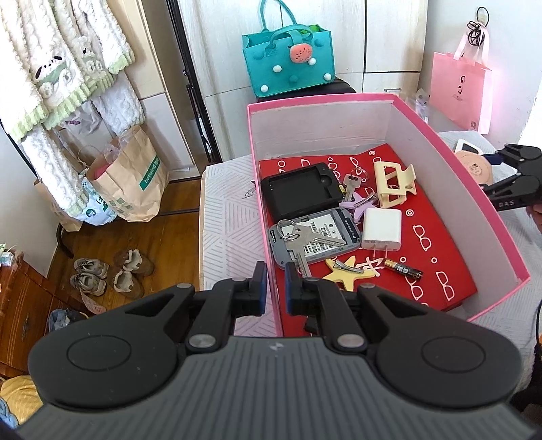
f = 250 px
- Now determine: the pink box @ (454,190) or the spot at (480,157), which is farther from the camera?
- The spot at (480,157)
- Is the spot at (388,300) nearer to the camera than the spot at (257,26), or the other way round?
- The spot at (388,300)
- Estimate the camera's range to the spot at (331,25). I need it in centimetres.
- 79cm
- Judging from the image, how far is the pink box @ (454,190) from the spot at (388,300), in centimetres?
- 21cm
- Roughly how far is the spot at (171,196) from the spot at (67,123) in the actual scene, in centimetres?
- 72cm
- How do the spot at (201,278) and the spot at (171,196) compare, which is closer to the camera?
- The spot at (201,278)
